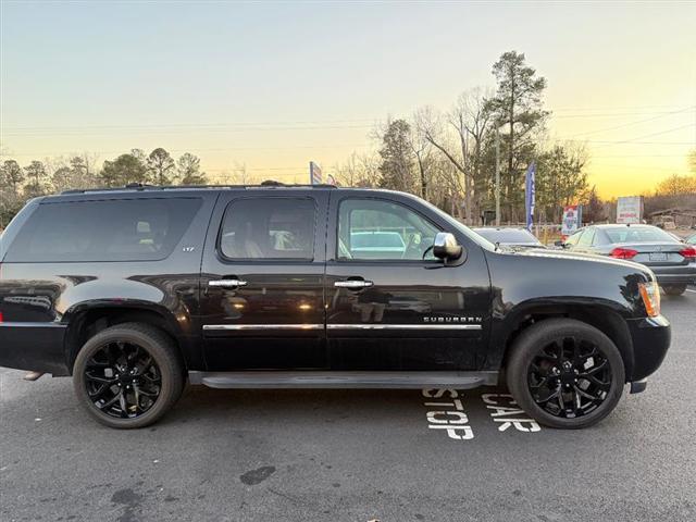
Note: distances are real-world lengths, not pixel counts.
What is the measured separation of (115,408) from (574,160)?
212 feet

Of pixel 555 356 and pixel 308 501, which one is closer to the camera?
pixel 308 501

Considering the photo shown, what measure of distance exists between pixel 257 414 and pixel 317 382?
2.38ft

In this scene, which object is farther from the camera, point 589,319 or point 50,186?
point 50,186

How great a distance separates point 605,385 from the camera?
3.52m

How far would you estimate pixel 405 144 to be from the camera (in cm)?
5425

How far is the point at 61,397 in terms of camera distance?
4.42m

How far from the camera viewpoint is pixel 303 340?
3549 mm

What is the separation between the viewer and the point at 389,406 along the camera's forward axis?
402 centimetres

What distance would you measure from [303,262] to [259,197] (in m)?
0.68

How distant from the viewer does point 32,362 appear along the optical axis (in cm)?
374

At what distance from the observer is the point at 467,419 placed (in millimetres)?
3732

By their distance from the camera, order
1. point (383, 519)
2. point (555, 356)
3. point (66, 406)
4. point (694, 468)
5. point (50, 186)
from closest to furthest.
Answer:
1. point (383, 519)
2. point (694, 468)
3. point (555, 356)
4. point (66, 406)
5. point (50, 186)

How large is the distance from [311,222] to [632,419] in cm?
299

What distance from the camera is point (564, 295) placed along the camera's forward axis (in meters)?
3.45

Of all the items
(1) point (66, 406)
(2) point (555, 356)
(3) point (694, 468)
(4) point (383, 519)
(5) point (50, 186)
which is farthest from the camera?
(5) point (50, 186)

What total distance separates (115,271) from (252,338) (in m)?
1.20

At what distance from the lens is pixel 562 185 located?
5778 centimetres

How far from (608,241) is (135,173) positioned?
2362 inches

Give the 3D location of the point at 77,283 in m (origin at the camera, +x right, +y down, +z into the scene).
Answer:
(-2.11, 0.17, 3.63)

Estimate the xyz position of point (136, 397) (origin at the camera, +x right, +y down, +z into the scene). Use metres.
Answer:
(-1.69, 1.09, 3.72)

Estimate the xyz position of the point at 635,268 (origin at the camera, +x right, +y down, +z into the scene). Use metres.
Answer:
(2.24, 0.06, 3.62)

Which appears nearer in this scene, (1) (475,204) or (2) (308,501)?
(2) (308,501)
